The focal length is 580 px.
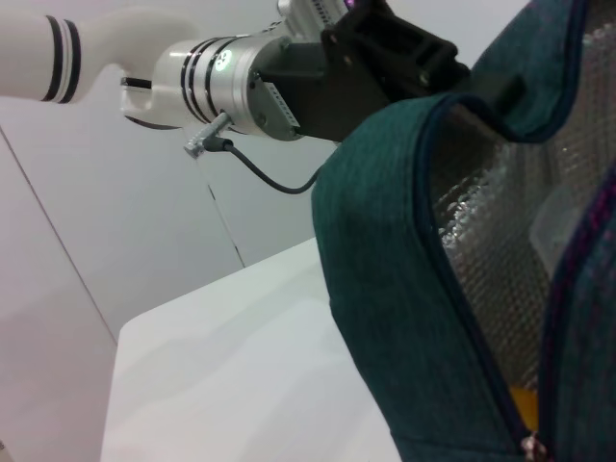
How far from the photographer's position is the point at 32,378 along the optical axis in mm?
1422

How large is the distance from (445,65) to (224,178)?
3.834 ft

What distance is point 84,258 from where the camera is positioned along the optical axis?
4.441 ft

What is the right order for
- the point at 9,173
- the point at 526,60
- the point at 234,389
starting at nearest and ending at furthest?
the point at 526,60 < the point at 234,389 < the point at 9,173

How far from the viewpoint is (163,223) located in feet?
4.464

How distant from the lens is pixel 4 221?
1.302 metres

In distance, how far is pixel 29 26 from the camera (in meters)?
0.366

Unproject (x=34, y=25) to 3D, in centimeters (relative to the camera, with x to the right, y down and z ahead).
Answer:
(-17.5, -13.0, 36.8)

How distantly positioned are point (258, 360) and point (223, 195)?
3.087 feet

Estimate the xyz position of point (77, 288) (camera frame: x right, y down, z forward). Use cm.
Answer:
(-55.4, 13.0, 137.5)

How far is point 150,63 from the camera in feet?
1.352

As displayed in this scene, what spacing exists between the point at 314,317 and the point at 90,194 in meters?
0.969

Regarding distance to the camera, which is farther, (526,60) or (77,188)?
(77,188)

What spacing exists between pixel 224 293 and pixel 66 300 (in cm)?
89.6

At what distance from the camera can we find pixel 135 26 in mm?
406

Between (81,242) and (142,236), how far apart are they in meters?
0.135

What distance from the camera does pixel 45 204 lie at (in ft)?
4.274

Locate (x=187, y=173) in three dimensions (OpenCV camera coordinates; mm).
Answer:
(-291, -135, 1334)

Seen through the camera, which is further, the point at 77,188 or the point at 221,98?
the point at 77,188

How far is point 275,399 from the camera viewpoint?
397mm

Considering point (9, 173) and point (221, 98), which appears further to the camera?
point (9, 173)

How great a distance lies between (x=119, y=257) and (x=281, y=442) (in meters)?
1.108

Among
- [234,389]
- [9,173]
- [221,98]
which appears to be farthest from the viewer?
[9,173]
